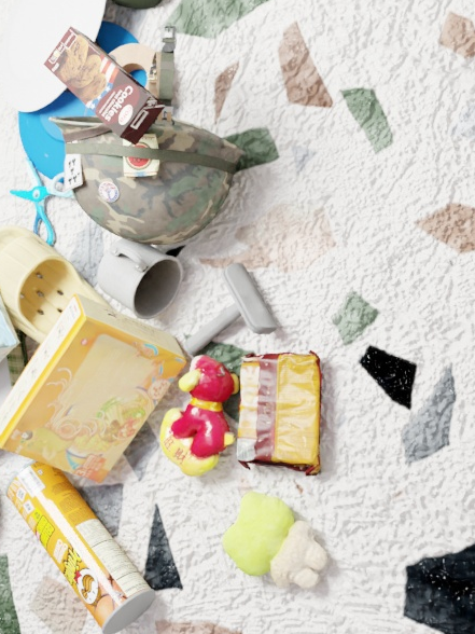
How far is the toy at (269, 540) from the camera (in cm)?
106.5
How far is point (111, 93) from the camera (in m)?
1.02
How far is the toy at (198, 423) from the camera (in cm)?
112.8
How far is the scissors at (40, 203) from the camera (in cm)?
133.8
